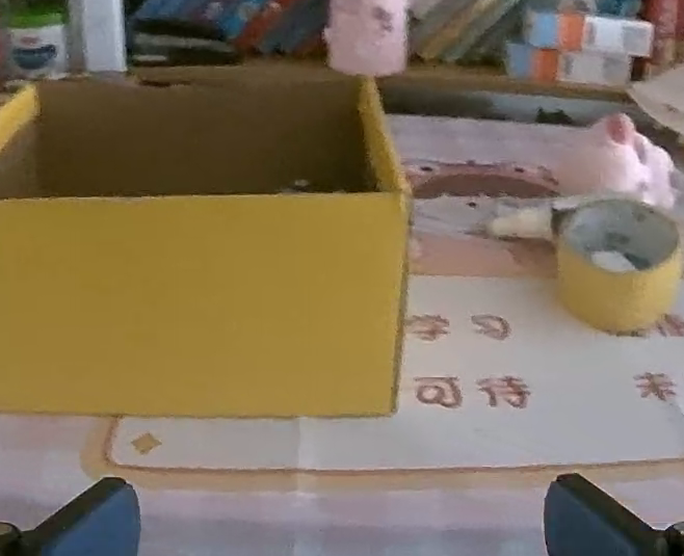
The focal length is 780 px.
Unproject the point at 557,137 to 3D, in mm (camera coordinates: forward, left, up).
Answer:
(793, -228, 149)

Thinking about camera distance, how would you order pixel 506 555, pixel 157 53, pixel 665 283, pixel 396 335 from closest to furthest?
pixel 506 555
pixel 396 335
pixel 665 283
pixel 157 53

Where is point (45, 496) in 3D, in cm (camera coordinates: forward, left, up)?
(32.5, 13.5, -9.8)

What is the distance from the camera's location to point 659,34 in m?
0.866

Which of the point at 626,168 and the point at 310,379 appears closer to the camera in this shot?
the point at 310,379

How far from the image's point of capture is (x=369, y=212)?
1.075 ft

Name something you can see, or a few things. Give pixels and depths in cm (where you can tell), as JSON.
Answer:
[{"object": "yellow tape roll", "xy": [619, 259]}, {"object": "pink plush toy", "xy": [636, 165], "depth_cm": 55.4}, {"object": "open yellow cardboard box", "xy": [152, 291], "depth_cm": 34.0}]

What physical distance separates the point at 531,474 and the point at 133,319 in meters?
0.199

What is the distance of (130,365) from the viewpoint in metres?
0.360

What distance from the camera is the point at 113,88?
503 mm

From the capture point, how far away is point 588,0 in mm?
861

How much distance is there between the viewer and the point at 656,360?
433 mm

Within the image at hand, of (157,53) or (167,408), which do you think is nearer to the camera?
(167,408)

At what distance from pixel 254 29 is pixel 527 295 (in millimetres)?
543

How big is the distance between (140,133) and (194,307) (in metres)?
0.219

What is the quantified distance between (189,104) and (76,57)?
1.546ft

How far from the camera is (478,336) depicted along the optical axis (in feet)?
1.480

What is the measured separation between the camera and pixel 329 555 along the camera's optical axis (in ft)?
1.073
